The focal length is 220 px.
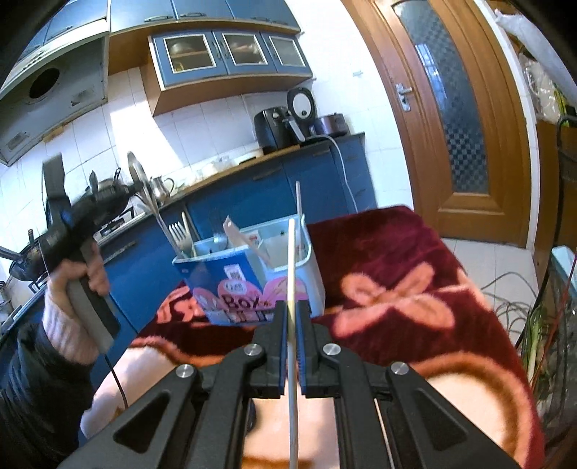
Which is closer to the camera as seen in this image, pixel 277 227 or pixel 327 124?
pixel 277 227

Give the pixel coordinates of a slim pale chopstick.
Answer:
(291, 274)

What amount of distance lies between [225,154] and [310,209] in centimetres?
66.8

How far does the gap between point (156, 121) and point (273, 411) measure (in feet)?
4.53

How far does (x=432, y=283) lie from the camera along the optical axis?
25.3 cm

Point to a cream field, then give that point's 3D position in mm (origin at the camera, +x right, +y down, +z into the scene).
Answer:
(397, 289), at (150, 54, 278)

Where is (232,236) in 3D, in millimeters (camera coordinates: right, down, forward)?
(-64, -16, 244)

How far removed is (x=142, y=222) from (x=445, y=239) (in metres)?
1.65

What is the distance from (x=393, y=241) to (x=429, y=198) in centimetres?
115.5

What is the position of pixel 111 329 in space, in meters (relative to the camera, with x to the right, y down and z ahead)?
(-0.184, 0.082, 0.164)

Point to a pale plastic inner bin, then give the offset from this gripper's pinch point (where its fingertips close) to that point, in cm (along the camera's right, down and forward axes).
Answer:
(279, 251), offset (-1.4, -3.5, 17.1)

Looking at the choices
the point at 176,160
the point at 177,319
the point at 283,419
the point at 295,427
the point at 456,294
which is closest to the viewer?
the point at 295,427

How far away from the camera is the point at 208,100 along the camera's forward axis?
1.09 metres

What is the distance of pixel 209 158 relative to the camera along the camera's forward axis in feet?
3.90

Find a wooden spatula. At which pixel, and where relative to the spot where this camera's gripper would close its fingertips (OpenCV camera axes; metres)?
(245, 242), offset (-0.047, -0.045, 0.105)

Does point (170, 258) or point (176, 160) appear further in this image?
point (176, 160)

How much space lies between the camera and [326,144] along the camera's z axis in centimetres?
109.6

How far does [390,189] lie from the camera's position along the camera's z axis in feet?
4.59

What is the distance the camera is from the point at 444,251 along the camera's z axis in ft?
0.91

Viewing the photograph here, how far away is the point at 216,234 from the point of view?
31.1 cm

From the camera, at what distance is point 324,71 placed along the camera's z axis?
118.4 centimetres
